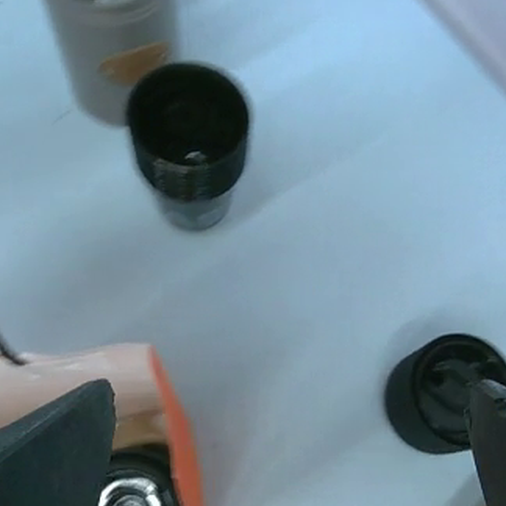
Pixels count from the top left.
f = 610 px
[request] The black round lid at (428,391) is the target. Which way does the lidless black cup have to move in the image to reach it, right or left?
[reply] right
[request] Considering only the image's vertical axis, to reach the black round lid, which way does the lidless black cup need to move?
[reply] down
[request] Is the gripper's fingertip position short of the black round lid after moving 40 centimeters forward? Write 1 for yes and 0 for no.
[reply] 0
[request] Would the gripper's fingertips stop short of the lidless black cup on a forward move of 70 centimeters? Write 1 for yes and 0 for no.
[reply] 0
